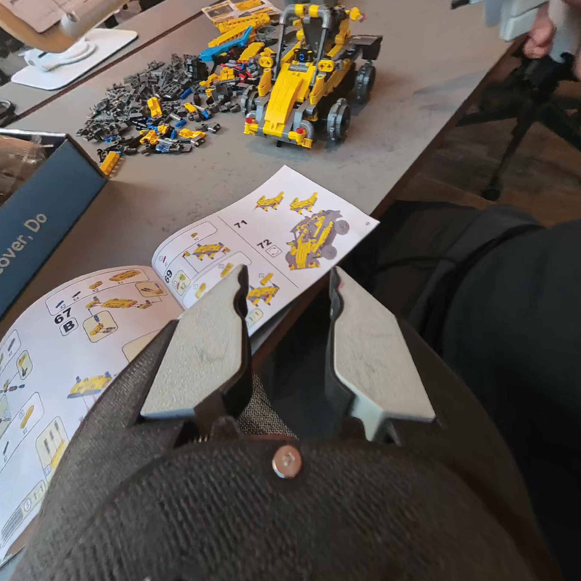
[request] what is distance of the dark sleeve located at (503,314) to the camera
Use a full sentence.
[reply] From the viewpoint of this photo, the dark sleeve located at (503,314) is 0.176 m away.
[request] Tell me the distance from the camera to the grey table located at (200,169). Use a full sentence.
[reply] The range from the camera to the grey table located at (200,169) is 0.293 m.
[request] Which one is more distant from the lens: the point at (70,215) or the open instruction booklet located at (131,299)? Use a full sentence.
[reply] Of the point at (70,215) and the open instruction booklet located at (131,299), the one farther from the camera is the point at (70,215).
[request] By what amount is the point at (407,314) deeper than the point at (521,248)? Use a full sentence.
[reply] The distance from the camera to the point at (407,314) minus the distance to the point at (521,248) comes out to 0.076 m.
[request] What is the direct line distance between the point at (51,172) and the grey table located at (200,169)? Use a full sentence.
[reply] The segment joining the point at (51,172) and the grey table located at (200,169) has a length of 0.143 m.
